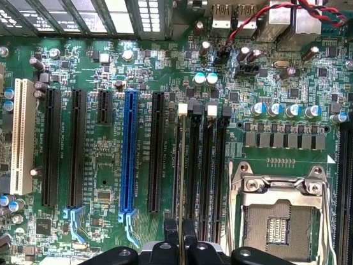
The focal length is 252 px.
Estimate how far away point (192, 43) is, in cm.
19.3
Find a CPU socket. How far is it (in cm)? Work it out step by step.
Location: (276, 220)
Edges: (228, 216), (329, 221)
Apparent span = √((329 − 228)² + (221 − 216)²) = 101 px
Actual span ≈ 7.6 cm
Depth = focal length × actual span / apparent span = 252 × 7.6 / 101 = 19.0 cm
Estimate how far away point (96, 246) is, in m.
0.195
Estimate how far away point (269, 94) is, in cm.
19.0
